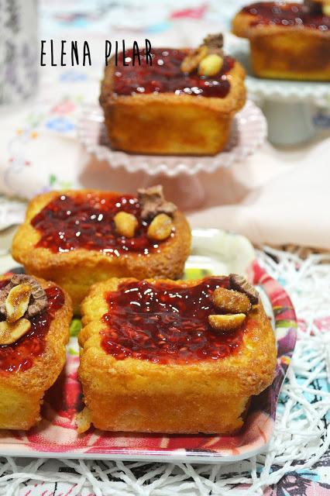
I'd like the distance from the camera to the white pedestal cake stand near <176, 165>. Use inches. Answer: 22.4 inches
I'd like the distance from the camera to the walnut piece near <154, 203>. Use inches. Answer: 20.3 inches
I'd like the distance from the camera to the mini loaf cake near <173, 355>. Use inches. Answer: 16.8 inches
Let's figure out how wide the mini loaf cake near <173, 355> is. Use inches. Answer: 2.8 inches
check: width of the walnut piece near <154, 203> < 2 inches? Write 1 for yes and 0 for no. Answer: 1
